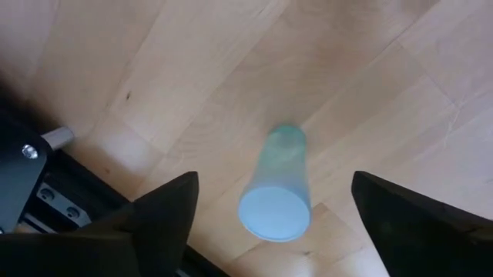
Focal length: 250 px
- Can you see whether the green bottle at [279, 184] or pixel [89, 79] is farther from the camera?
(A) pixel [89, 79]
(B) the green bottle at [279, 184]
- (A)
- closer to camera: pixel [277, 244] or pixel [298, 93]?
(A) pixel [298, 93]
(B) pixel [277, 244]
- (A)
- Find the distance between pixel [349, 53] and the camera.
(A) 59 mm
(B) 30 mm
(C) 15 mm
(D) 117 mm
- (D)
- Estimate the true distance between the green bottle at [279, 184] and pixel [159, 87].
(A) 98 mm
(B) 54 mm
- (A)
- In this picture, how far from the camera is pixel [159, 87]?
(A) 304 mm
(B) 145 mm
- (B)
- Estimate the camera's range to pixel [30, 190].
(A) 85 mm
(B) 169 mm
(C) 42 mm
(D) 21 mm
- (B)
